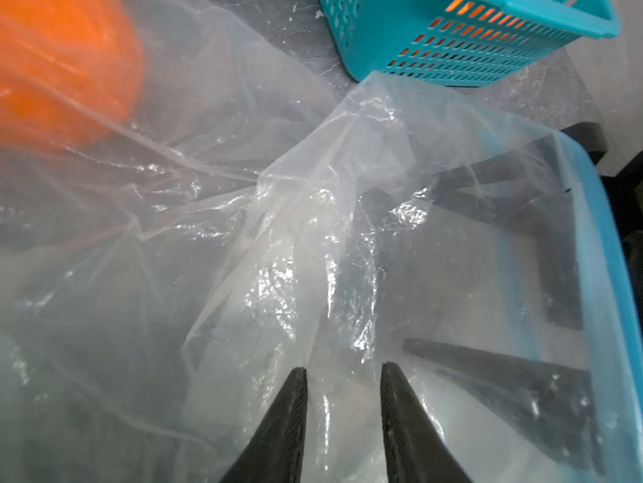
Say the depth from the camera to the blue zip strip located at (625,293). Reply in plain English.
In this image, the depth of the blue zip strip located at (625,293) is roughly 9 cm.

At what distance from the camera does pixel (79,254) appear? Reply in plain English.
Pixel (79,254) lies at roughly 13 cm from the camera.

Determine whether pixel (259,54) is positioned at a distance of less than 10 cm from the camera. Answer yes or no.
no

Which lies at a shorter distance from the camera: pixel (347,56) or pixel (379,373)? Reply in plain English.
When pixel (347,56) and pixel (379,373) are compared by distance to the camera, the closer is pixel (379,373).

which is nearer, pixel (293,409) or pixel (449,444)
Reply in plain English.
Weighing pixel (293,409) against pixel (449,444) for camera distance, the nearer is pixel (293,409).

